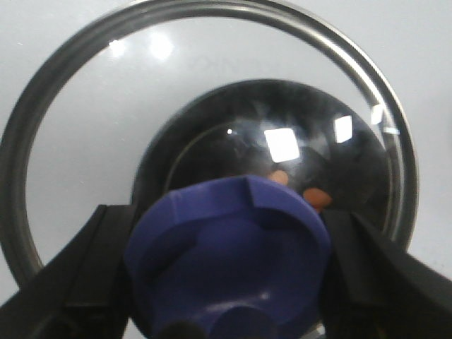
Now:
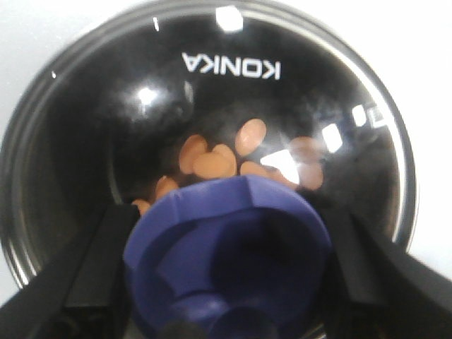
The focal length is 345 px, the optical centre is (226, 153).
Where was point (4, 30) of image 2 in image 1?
[124, 90]
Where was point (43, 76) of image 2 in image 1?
[181, 116]
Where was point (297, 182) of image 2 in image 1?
hidden
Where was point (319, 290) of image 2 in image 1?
on the gripper
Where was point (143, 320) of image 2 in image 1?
on the gripper
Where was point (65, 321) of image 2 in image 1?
on the gripper
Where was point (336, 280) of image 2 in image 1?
on the gripper
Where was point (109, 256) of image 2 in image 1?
on the gripper
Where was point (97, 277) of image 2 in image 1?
on the gripper
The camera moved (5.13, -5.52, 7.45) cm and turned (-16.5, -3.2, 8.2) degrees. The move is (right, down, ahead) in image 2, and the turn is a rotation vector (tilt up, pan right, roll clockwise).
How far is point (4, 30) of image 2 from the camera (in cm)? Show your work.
Same point in image 1: (124, 90)
Lens distortion: small
With the camera's turn undone = (124, 90) rotated by (16.5, 3.2, -8.2) degrees = (120, -3)
Disparity in x = 120 - 4 = 116 px
Pixels from centre = 120 - 226 = -106 px
Depth = (focal length * move right - pixels from centre * move ahead) / disparity = (345 * 5.13 - (-106) * 7.45) / 116 = (1769.85 - (-789.7)) / 116 = 2559.55 / 116 = 22.1 cm
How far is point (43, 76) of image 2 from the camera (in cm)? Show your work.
Same point in image 1: (181, 116)
Lens distortion: small
With the camera's turn undone = (181, 116) rotated by (16.5, 3.2, -8.2) degrees = (185, 16)
Disparity in x = 185 - 43 = 142 px
Pixels from centre = 185 - 226 = -41 px
Depth = (focal length * move right - pixels from centre * move ahead) / disparity = (345 * 5.13 - (-41) * 7.45) / 142 = (1769.85 - (-305.45)) / 142 = 2075.3 / 142 = 14.6 cm
